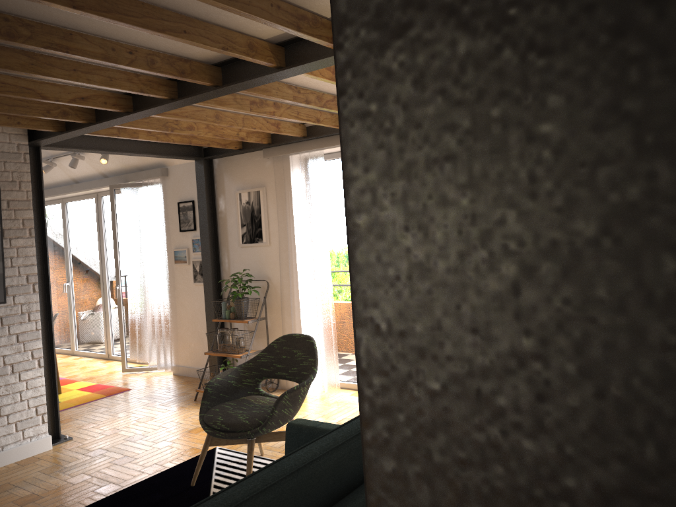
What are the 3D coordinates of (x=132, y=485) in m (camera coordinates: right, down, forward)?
(-1.30, 1.62, 3.69)

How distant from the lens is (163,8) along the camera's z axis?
2435 millimetres

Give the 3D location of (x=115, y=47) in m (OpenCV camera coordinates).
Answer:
(-1.06, -0.86, 2.79)

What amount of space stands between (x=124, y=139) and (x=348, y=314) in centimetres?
263

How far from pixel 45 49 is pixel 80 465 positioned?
9.67 feet

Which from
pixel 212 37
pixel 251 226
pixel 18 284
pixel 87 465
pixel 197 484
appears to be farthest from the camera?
pixel 251 226

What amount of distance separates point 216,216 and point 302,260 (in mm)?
1226

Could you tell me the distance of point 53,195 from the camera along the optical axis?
7926 millimetres

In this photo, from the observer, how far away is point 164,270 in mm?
6696

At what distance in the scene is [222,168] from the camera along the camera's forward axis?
20.1ft

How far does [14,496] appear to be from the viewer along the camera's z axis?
3657 millimetres

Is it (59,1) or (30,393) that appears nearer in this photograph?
(59,1)

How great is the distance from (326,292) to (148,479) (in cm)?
220

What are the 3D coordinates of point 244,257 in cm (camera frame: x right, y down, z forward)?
(-95, 30, 598)

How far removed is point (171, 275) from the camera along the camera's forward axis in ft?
21.7

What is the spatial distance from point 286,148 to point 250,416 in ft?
9.03

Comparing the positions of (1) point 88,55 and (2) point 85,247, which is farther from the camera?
(2) point 85,247

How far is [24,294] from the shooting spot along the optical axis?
4.39 metres

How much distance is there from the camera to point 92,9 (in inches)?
85.4

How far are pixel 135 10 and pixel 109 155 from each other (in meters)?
4.91

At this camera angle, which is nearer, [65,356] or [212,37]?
[212,37]

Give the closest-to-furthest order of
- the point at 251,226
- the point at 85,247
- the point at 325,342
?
the point at 325,342, the point at 251,226, the point at 85,247

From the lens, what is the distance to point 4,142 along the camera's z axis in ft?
14.2
